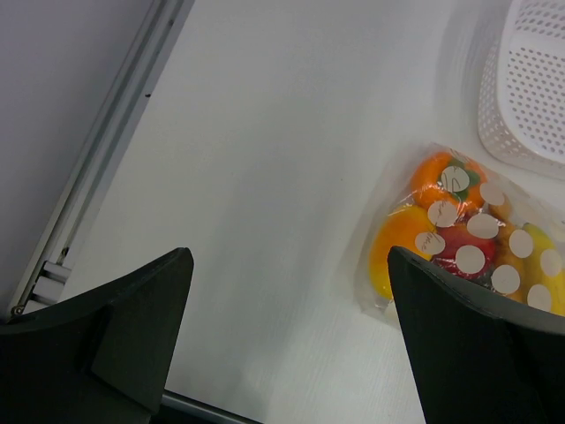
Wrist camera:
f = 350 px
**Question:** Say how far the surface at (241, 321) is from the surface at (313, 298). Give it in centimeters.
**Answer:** 9.0

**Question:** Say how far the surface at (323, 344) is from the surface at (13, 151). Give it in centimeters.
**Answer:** 40.0

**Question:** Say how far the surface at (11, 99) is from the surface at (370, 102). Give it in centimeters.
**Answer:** 40.3

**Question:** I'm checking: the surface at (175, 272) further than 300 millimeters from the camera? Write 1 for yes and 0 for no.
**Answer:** 0

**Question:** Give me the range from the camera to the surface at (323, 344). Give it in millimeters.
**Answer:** 406

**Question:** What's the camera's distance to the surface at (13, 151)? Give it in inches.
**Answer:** 14.1

